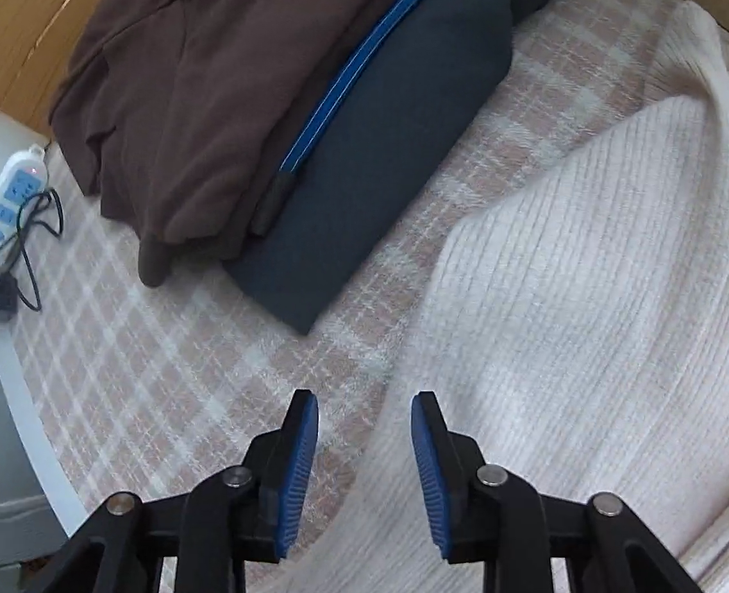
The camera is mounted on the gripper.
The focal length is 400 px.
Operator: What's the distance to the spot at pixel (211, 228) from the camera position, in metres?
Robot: 0.160 m
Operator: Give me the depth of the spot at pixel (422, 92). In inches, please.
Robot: 5.7 in
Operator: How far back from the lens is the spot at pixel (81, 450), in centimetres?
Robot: 23.8 cm
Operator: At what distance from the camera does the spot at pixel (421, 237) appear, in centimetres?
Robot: 16.5 cm
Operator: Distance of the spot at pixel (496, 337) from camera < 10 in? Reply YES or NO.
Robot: YES
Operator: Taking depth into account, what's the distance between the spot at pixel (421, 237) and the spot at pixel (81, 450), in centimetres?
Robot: 30.2 cm
